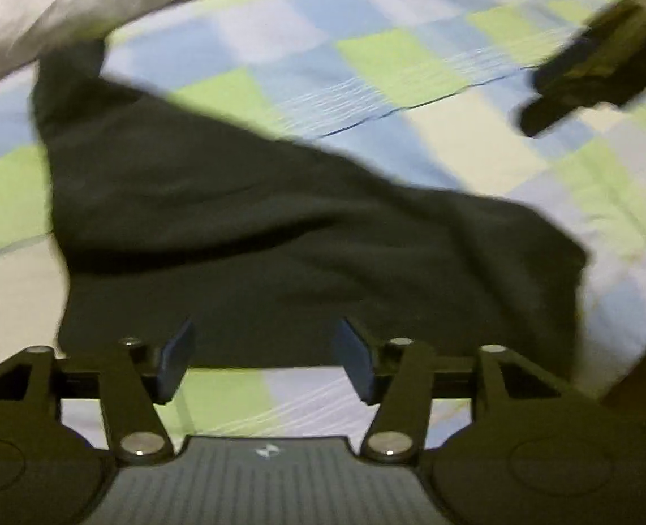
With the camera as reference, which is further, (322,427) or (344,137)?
(344,137)

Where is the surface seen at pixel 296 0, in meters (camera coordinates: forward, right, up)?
(0.587, -0.033, 0.421)

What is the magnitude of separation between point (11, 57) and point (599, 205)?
0.85 meters

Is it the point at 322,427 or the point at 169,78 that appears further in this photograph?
the point at 169,78

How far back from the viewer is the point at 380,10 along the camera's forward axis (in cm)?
58.7

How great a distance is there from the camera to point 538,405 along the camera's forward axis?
7.0cm

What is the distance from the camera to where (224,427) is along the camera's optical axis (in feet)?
1.01

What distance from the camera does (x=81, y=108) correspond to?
43.5cm

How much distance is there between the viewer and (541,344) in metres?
0.34

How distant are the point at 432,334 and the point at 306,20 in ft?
1.60

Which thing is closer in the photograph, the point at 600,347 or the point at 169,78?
the point at 600,347

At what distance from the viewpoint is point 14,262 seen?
13.66 inches

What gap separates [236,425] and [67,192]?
0.964 feet

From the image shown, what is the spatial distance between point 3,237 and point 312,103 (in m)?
0.39

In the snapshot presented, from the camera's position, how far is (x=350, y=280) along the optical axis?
14.54 inches

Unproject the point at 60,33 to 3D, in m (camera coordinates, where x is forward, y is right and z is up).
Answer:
(0.489, -0.402, 0.353)

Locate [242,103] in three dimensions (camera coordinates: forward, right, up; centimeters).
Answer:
(47.0, -9.4, 18.9)

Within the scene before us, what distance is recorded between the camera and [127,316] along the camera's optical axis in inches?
13.44

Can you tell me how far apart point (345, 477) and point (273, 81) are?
51.1cm

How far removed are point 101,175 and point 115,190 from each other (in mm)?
30

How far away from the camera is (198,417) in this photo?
0.31m
